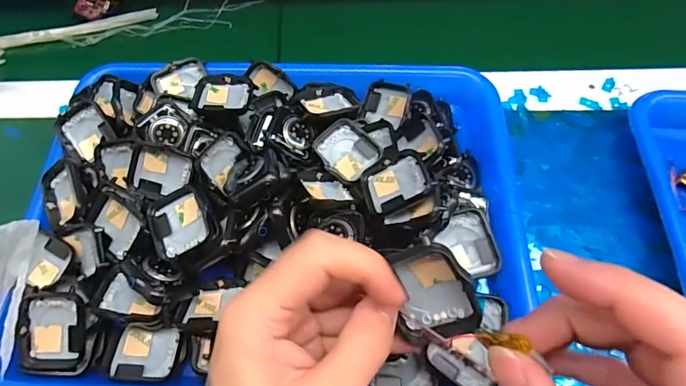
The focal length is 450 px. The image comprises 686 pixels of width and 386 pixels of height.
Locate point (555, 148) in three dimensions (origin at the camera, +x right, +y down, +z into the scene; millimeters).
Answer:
(160, -35, 363)

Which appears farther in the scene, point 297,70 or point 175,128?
point 297,70

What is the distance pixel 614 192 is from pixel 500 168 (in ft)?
0.29

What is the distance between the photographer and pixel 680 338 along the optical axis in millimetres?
137

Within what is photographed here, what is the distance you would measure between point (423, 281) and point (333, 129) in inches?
5.93

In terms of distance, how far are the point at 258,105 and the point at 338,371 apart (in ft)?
0.72

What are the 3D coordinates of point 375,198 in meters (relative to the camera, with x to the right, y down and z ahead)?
(0.020, 0.003, 0.304)

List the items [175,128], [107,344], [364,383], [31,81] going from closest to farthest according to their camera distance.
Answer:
[364,383]
[107,344]
[175,128]
[31,81]

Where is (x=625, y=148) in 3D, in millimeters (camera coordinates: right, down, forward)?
(213, -35, 367)

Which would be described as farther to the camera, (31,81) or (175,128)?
(31,81)

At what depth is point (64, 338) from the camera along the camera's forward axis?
0.26 metres

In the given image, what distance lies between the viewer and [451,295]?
0.21 meters

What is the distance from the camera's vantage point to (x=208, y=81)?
0.34m

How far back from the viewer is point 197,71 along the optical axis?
34.8 centimetres

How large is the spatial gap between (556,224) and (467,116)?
0.327ft

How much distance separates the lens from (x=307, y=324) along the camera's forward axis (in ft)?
0.69

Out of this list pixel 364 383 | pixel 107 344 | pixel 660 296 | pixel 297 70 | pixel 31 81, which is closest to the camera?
pixel 660 296

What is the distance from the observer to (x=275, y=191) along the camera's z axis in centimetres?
29.0

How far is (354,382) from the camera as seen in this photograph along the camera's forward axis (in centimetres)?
18.2

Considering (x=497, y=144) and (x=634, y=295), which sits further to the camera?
(x=497, y=144)

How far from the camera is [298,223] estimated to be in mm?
289

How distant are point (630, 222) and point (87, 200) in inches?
14.63

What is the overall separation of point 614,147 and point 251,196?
0.28 m
